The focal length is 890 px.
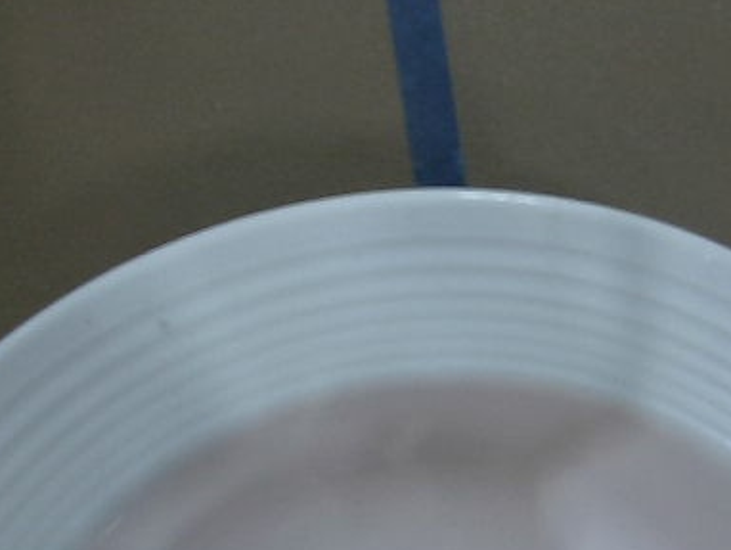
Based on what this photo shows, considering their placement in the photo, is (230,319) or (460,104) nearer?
(230,319)

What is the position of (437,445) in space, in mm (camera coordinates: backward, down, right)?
(-157, 30, 13)

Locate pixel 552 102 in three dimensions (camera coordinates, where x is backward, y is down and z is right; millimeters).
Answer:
(-171, -33, 36)

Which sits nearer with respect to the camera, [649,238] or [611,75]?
[649,238]

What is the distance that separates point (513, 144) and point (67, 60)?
84 millimetres

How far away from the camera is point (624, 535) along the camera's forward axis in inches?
6.27

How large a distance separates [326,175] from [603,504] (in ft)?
0.262

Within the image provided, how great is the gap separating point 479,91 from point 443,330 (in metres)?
0.051

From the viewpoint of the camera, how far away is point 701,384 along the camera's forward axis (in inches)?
5.75

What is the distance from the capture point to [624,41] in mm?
171

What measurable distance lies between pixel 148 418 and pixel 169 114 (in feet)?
0.193

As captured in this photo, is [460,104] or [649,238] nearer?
[649,238]

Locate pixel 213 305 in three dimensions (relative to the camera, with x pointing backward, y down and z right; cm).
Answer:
(-13.9, 0.5, -2.4)

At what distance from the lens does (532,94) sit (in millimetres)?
170

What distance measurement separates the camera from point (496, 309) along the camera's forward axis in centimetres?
14.5

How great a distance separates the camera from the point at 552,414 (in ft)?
0.503

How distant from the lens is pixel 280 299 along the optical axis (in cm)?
14.1

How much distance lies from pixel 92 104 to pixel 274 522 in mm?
83

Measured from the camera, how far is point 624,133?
17.1cm

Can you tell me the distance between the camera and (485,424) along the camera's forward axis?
15.5cm

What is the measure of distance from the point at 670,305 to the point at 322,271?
57 millimetres
